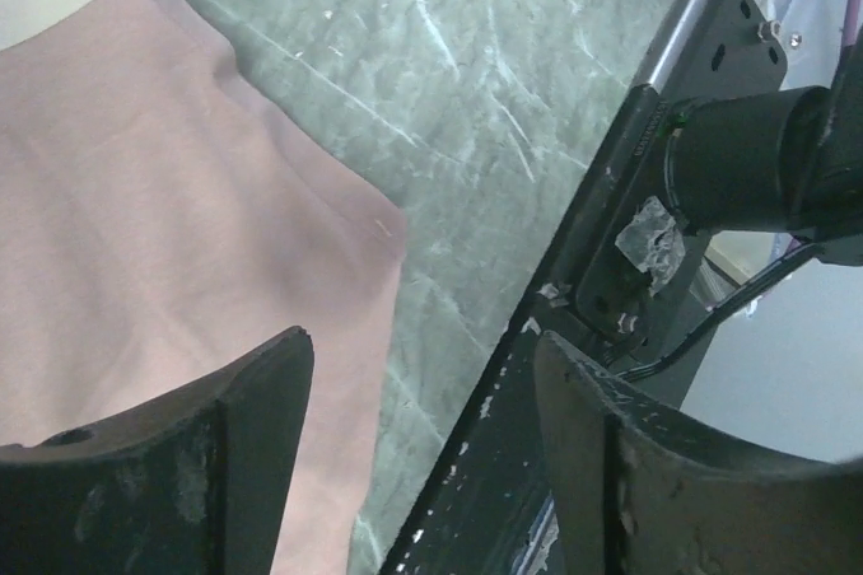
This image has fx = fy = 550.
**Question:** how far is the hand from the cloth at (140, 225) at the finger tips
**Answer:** approx. 9.3 centimetres

